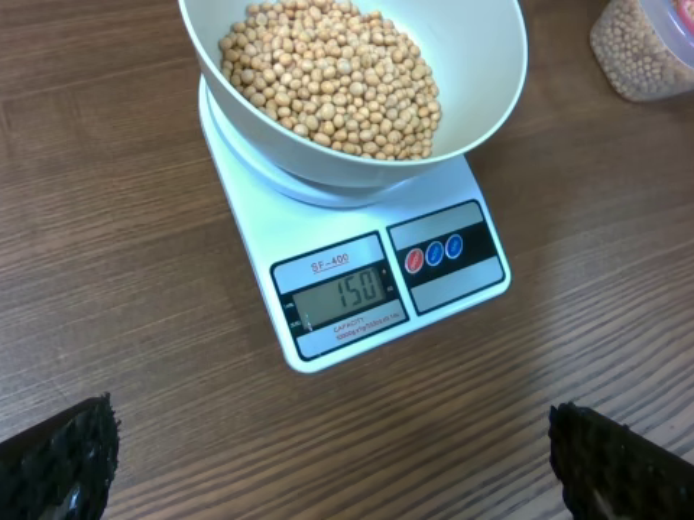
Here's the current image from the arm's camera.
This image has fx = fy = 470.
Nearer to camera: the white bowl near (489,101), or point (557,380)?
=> white bowl near (489,101)
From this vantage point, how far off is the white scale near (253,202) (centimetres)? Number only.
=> 25.9
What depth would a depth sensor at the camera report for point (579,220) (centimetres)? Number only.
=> 34.3
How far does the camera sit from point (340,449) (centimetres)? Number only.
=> 25.7
